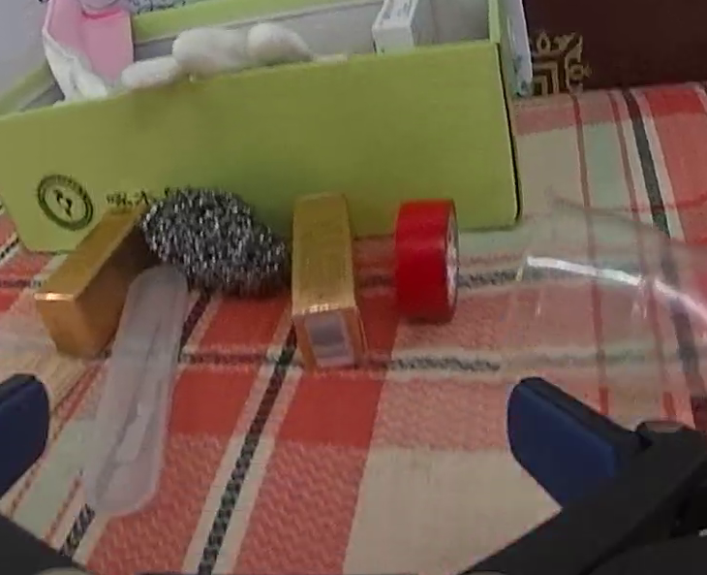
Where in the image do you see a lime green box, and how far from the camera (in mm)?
(274, 150), 318 mm

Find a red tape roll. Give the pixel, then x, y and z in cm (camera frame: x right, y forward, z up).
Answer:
(426, 262), at (2.7, 26.4, 0.9)

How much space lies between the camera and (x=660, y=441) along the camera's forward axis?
0.090 m

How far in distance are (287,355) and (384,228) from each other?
0.083 metres

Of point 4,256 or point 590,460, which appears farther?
point 4,256

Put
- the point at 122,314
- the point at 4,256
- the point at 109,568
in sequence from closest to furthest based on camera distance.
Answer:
the point at 109,568 → the point at 122,314 → the point at 4,256

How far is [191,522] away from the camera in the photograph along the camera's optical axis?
22.6cm

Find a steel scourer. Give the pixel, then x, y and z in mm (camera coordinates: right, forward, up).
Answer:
(216,242), at (-58, 302, 19)

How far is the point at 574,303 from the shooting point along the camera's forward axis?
24.4 cm

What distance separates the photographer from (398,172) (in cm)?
31.4

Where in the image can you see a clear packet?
[143, 402]

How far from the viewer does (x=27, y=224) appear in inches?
14.93

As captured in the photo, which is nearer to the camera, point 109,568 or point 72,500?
point 109,568

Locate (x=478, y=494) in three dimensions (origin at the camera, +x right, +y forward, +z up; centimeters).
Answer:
(4.0, 21.9, -6.5)

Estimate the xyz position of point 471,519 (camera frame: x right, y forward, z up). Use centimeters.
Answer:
(3.7, 21.2, -7.1)

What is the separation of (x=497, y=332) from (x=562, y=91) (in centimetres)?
23.1

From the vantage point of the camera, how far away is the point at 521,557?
67mm

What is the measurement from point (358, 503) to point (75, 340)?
15.2 centimetres

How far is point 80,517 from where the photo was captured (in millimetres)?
233

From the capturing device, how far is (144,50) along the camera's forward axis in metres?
0.467

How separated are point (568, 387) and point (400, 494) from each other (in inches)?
2.79

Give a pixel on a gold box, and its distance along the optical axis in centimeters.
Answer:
(90, 301), 30.0 centimeters
